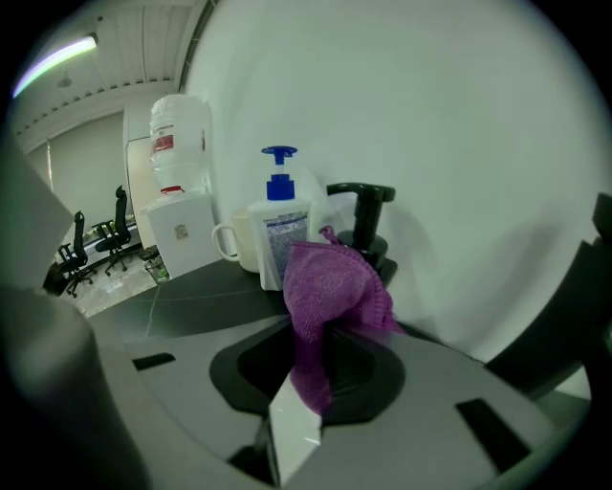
farther item, the spot at <329, 207> vs the spot at <417, 296> = spot at <329, 207>
the spot at <205, 318> camera depth (cm) = 14.2
the spot at <399, 139> z distance from camera (cm) = 9.6
more distant: the spot at <238, 194> or the spot at <396, 211> = spot at <238, 194>
camera range to the spot at <367, 219> (cm) = 10.4
true distance the spot at <367, 219> to the spot at <399, 139> (cm) = 8.0
